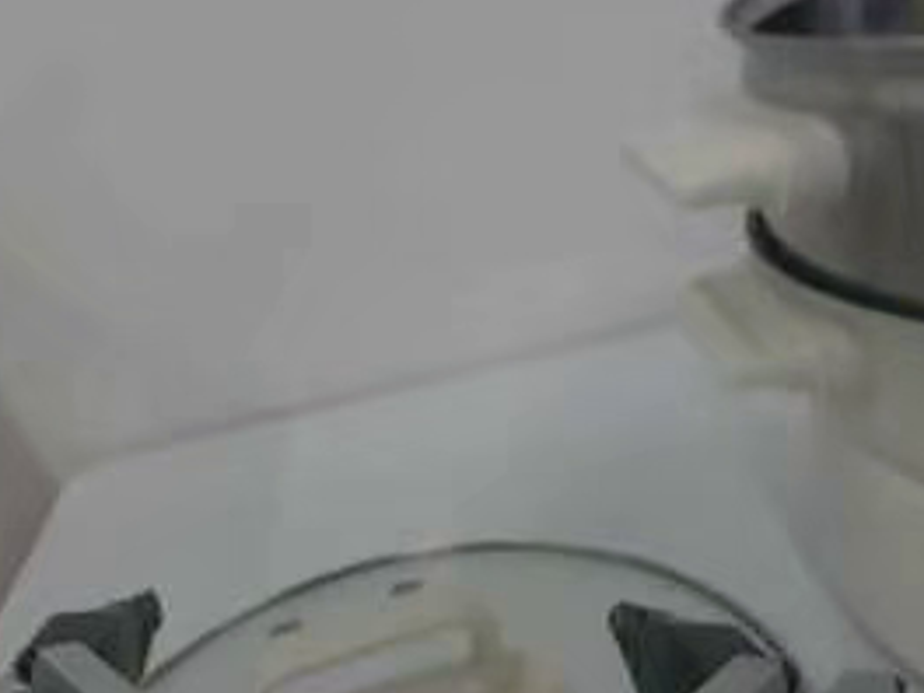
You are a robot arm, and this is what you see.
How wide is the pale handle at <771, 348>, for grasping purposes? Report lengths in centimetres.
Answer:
3.2 cm.
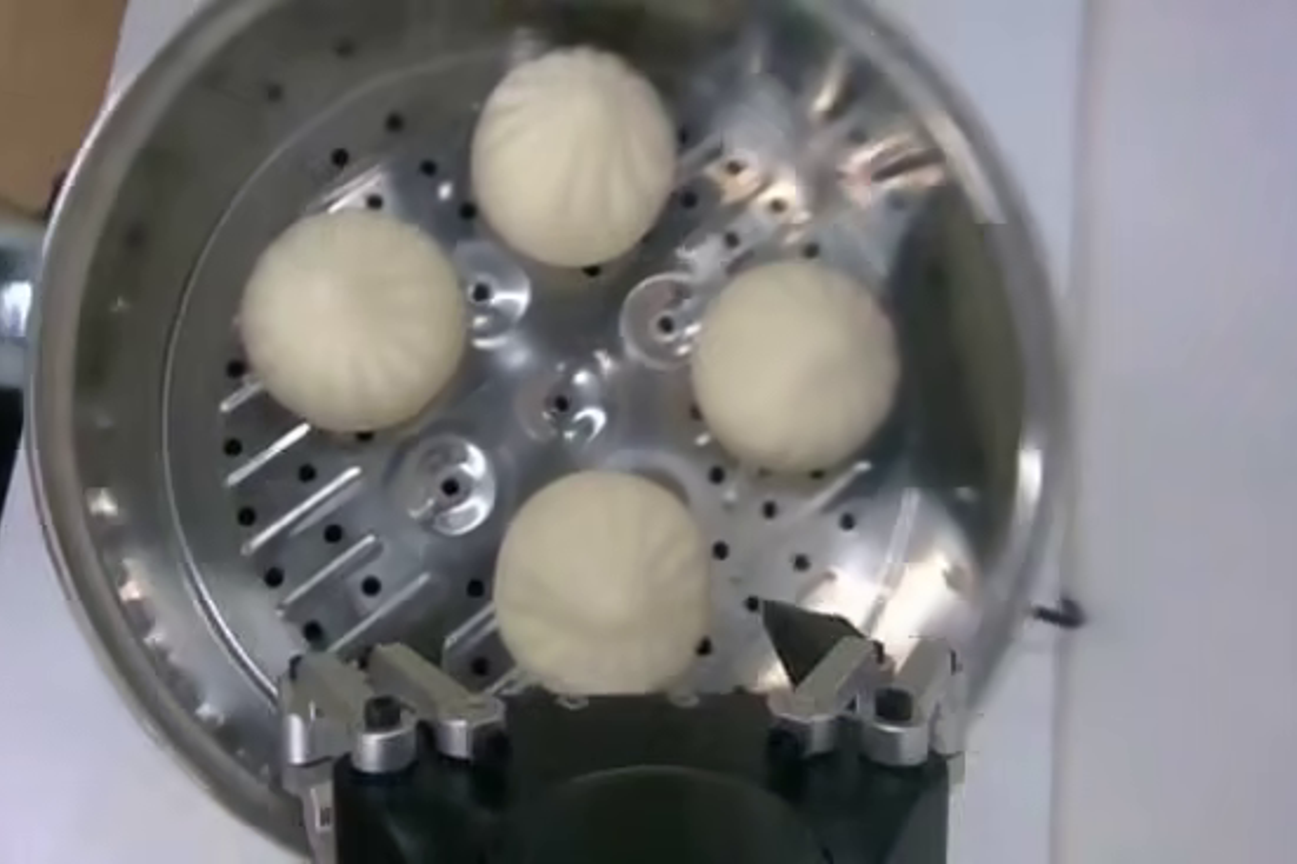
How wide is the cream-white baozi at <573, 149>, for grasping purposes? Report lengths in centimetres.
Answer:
7.2 cm.
